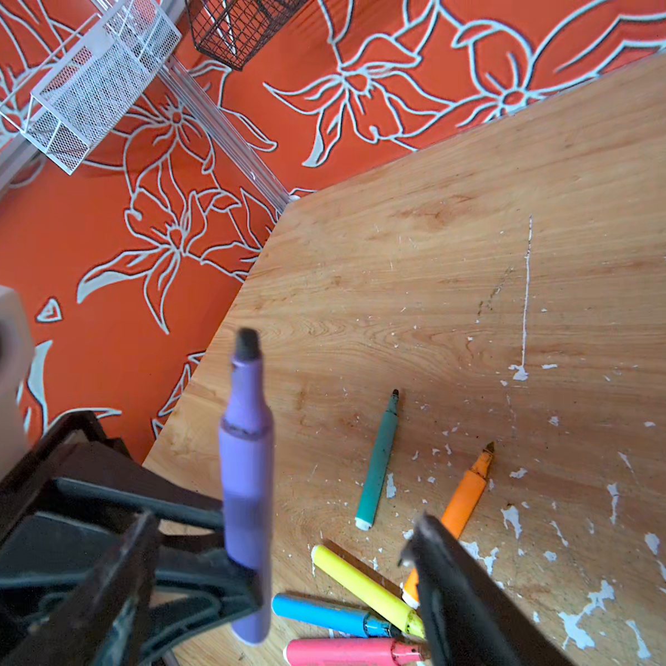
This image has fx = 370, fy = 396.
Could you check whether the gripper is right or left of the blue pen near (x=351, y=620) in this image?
Left
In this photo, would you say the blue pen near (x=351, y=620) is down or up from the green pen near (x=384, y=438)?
Down
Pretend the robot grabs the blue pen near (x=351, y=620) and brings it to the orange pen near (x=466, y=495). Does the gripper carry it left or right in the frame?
Right
